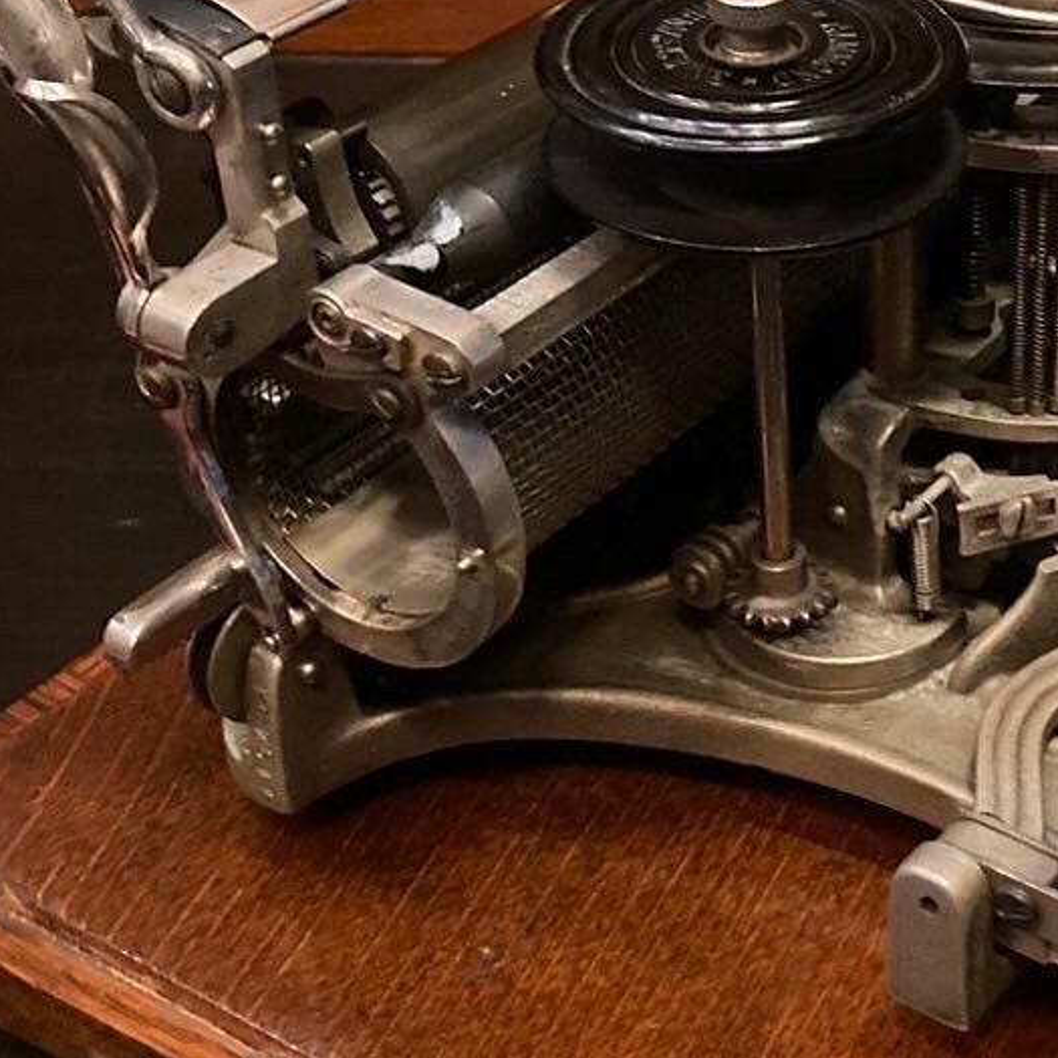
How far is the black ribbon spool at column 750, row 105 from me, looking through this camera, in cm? Roughly 43.3 cm.
